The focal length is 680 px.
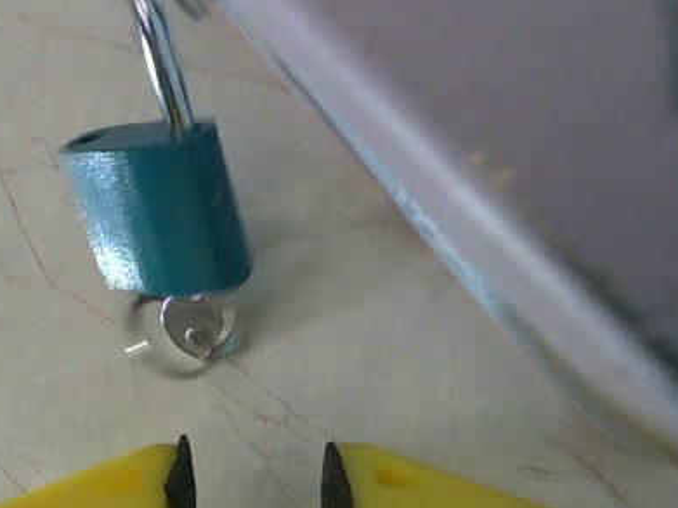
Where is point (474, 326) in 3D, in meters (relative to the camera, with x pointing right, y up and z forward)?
(0.020, -0.011, 0.105)

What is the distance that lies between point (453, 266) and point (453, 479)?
0.035m

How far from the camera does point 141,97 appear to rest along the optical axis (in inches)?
5.18

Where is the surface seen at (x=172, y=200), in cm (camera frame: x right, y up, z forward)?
(-2.3, 0.7, 9.2)

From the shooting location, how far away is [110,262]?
9.9cm

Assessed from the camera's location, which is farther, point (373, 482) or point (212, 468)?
point (212, 468)

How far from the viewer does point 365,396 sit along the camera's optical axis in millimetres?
106

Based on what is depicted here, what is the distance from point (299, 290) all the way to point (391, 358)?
0.018 metres

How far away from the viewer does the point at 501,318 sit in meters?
0.102

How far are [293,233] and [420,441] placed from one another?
39 millimetres

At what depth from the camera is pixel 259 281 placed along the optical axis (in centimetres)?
11.5

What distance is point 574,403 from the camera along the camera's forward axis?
9.9 cm

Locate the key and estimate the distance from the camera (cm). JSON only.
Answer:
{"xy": [179, 330], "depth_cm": 11.6}

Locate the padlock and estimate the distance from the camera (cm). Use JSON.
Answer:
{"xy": [160, 212], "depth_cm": 9.2}

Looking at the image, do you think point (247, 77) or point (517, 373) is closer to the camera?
point (517, 373)

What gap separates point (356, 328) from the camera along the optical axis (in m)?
0.109

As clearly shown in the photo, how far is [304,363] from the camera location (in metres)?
0.109

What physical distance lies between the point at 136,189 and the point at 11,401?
2.28 inches

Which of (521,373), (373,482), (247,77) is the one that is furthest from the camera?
(247,77)
